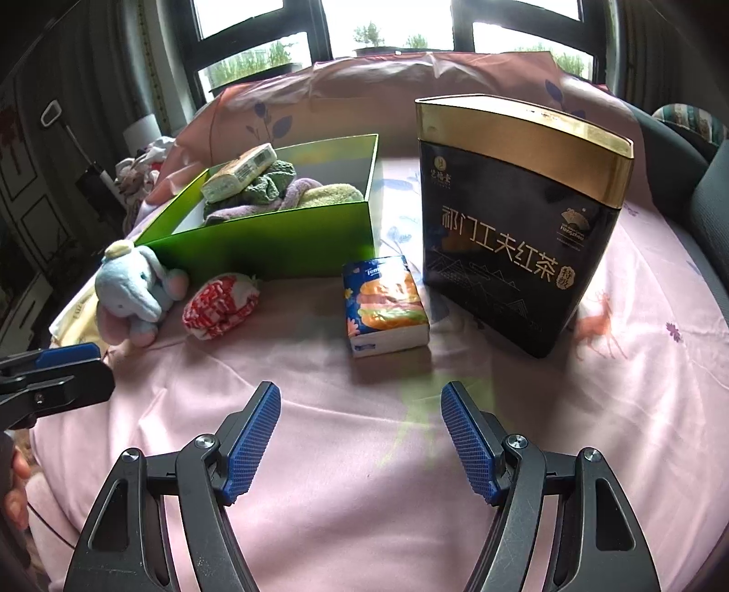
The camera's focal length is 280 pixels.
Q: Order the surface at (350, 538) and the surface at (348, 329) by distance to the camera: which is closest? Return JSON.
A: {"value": "surface at (350, 538)"}
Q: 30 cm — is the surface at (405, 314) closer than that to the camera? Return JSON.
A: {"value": true}
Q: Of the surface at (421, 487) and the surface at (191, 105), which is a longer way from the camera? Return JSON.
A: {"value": "surface at (191, 105)"}
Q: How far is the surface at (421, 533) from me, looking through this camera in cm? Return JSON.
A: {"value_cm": 10.7}
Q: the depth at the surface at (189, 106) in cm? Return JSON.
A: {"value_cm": 89.1}
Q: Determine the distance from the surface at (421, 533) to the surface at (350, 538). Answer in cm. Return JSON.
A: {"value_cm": 3.6}
